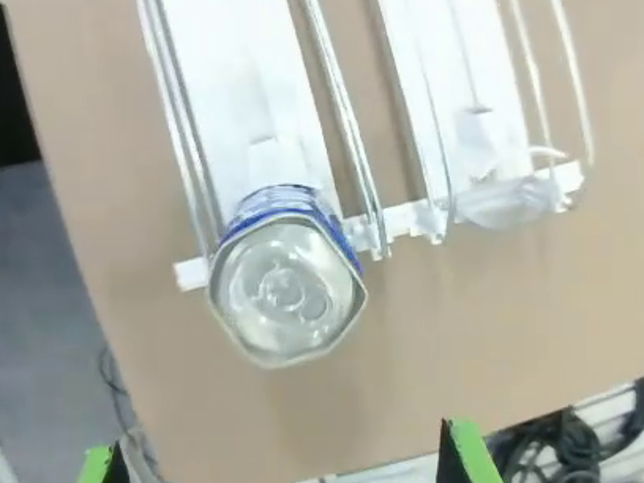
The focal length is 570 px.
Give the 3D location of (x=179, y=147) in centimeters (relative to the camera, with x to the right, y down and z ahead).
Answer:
(-7.9, -5.3, 31.1)

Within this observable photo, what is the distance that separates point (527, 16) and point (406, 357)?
22.1 cm

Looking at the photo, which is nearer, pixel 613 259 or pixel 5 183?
pixel 613 259

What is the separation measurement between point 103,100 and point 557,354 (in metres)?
0.327

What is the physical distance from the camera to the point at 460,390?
0.358 metres

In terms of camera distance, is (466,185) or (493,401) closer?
(466,185)

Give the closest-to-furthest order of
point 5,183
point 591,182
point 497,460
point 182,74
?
point 182,74
point 591,182
point 497,460
point 5,183

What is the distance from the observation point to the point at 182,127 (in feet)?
1.015

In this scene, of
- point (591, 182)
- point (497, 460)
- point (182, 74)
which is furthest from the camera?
point (497, 460)

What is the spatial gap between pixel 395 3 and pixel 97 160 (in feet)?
0.626

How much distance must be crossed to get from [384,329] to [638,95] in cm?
22.4

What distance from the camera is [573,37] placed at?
31.5 centimetres

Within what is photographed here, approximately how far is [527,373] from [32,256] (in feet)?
3.833

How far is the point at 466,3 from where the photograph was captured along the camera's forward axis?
302 mm

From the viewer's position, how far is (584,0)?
1.020ft

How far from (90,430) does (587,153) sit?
1.335 metres

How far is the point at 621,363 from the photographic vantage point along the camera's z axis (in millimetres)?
365

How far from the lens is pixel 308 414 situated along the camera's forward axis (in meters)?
0.354

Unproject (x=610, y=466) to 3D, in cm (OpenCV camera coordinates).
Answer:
(32.4, 24.0, 54.6)

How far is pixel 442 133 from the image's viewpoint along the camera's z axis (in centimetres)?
31.5

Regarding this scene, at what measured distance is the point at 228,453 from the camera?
35.7 cm

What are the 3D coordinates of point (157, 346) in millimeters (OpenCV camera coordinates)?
(-100, 64, 337)
